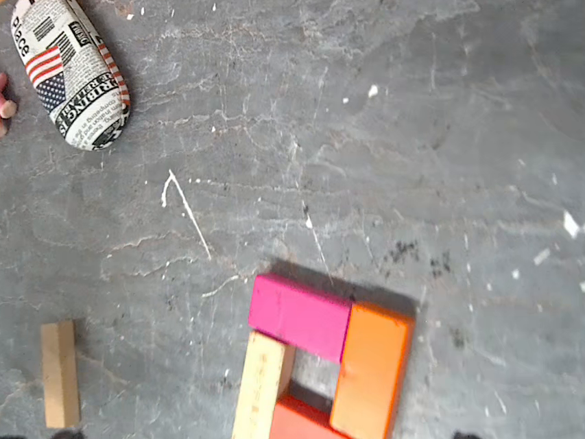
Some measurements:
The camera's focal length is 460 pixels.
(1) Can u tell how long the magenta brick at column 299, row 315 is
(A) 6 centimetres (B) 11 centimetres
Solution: A
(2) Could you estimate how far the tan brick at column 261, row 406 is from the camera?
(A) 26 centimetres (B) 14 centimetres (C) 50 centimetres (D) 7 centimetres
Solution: A
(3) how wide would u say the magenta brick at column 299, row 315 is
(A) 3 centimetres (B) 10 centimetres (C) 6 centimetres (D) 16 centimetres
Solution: A
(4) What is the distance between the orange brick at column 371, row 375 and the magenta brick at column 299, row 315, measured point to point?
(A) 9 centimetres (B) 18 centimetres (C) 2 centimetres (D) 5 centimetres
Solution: D
